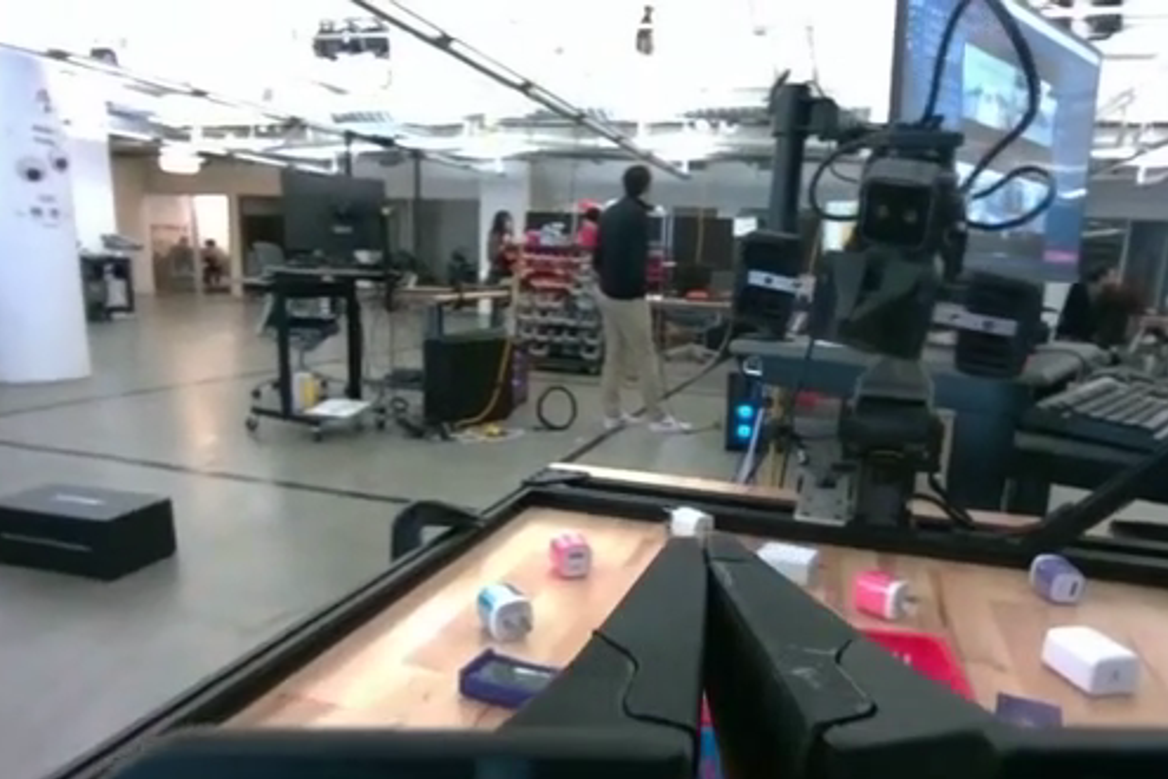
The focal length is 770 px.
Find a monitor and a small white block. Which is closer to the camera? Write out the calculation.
Monitor: pixel (1032, 251), depth ≈ 129.9 cm
Small white block: pixel (1088, 659), depth ≈ 49.7 cm
Depths: 49.7 < 129.9
Closer: small white block
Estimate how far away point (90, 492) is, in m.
2.71
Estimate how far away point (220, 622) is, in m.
2.22
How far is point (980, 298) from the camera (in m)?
0.47
